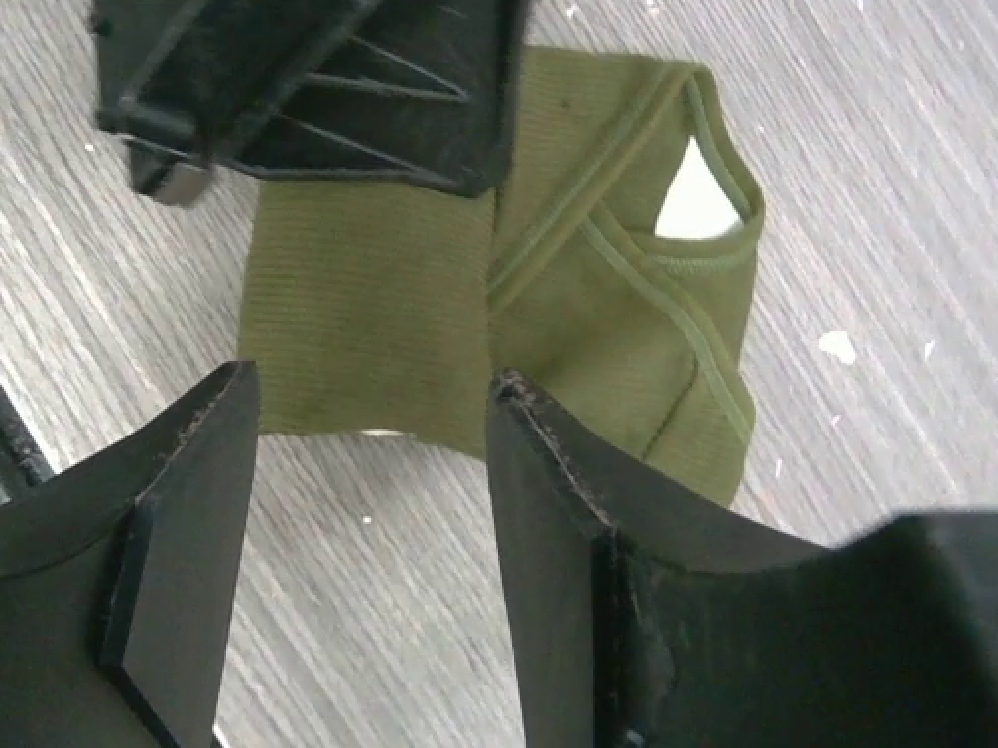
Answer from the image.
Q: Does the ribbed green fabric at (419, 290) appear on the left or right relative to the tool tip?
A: Right
